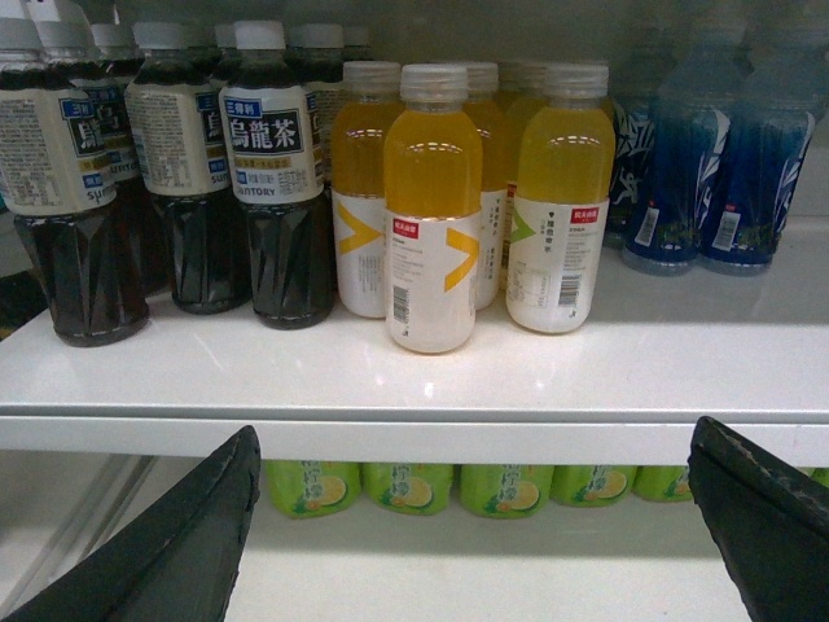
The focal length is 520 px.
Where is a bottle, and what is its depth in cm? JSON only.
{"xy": [433, 154], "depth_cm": 31.2}
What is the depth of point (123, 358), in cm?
37.0
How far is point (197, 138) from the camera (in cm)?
36.1
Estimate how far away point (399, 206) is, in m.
0.33
